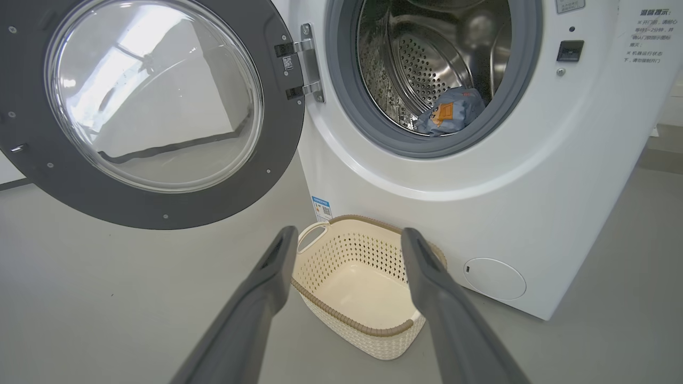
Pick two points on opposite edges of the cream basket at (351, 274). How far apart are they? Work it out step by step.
Real size ≈ 27.4 cm
Endpoints: (336, 217), (373, 357)
Size in pixels = √((373 − 336)² + (357 − 217)²) = 145 px
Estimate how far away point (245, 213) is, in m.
0.90
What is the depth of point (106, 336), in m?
0.59
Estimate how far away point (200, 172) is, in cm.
43.9
